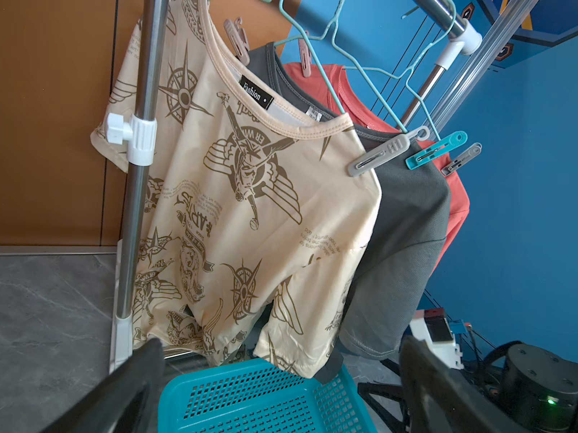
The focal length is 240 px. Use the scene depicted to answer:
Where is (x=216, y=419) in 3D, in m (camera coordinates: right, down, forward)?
(-0.128, 0.336, 0.431)

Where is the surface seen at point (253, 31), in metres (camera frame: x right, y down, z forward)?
(-0.067, -0.322, 0.443)

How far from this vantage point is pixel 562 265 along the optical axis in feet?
1.885

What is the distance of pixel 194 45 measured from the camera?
281 millimetres

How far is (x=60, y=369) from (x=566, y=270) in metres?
1.030

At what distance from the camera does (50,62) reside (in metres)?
0.358

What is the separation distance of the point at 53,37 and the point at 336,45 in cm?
49.7

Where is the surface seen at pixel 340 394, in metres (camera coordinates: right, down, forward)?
(0.104, 0.337, 0.497)

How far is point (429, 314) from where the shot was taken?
33.1cm

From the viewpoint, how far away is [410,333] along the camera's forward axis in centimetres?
33.9

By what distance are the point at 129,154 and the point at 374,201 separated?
279mm

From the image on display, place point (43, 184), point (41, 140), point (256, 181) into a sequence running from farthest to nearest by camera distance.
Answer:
1. point (43, 184)
2. point (41, 140)
3. point (256, 181)

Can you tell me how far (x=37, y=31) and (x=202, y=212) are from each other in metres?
0.330

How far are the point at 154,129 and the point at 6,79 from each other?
303 mm

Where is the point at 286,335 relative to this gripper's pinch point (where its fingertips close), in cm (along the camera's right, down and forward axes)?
(-0.3, 11.3, 26.0)

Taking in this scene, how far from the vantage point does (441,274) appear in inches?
30.72

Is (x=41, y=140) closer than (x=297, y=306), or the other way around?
(x=297, y=306)

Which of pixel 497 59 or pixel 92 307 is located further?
pixel 497 59

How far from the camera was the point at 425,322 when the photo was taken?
1.072 ft

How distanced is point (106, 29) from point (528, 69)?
951mm

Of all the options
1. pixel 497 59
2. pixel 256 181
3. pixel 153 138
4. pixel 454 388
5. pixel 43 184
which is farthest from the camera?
pixel 497 59

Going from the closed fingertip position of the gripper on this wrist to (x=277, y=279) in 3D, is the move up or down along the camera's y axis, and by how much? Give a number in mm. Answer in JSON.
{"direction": "down", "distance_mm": 34}

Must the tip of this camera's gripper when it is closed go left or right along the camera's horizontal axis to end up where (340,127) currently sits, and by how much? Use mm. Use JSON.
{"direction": "right", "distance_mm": 58}

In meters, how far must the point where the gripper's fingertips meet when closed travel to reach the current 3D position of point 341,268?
0.214

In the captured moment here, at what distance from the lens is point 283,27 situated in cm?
46.2

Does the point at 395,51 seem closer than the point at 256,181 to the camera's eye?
No

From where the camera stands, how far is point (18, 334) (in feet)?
1.298
